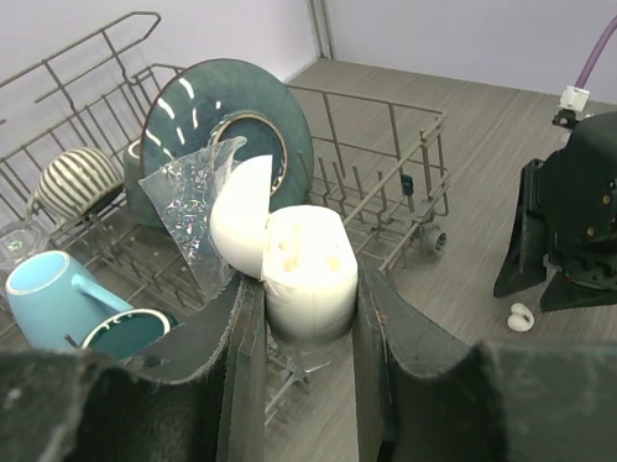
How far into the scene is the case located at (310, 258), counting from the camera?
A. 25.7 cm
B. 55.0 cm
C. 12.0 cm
C

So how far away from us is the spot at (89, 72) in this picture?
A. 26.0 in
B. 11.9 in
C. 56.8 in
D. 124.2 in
A

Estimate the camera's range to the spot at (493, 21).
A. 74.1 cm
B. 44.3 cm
A

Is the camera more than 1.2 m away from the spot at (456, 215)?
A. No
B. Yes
A

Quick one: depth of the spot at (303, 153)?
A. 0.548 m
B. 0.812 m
A

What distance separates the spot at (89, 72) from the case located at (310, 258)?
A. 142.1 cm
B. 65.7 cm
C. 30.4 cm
B

